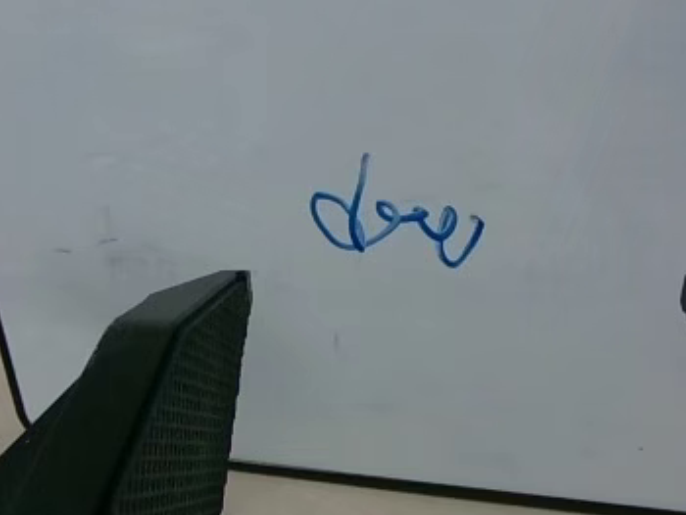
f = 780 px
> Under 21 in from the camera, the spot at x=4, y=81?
yes
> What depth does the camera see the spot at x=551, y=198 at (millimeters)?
202 mm
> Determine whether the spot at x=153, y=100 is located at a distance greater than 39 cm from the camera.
no
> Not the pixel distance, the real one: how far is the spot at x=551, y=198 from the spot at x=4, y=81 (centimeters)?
17.3 cm
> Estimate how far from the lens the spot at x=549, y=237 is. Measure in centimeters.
20.6 cm
